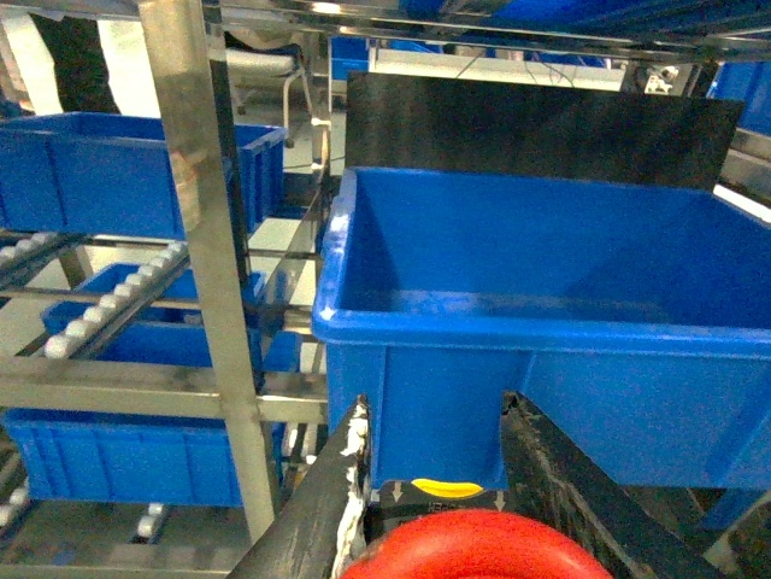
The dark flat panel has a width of 0.101 m.
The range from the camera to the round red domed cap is 0.062 m.
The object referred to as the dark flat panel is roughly 0.465 m long.
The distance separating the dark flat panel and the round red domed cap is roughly 0.583 m.
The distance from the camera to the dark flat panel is 0.570 m.
